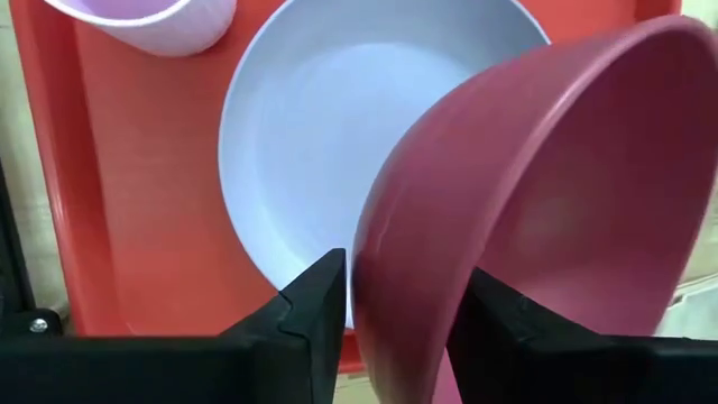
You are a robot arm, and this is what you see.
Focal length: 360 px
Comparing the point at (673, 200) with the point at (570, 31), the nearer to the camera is the point at (673, 200).
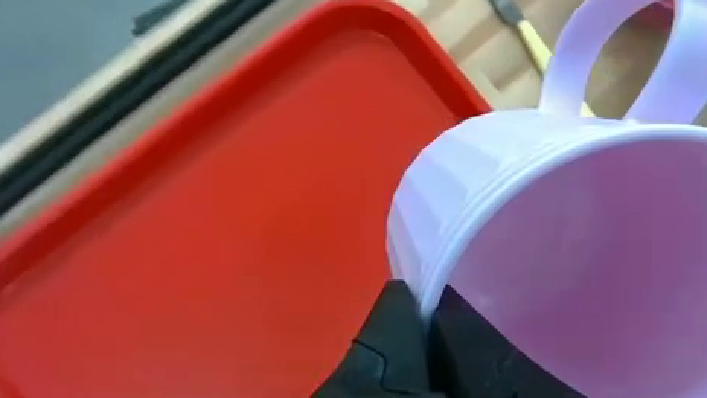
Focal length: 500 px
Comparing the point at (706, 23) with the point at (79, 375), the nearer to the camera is the point at (706, 23).
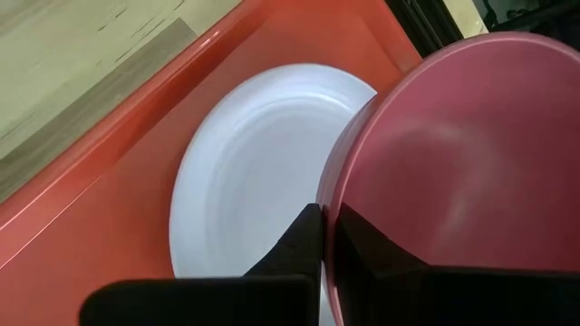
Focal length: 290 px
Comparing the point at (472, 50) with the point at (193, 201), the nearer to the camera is the point at (472, 50).
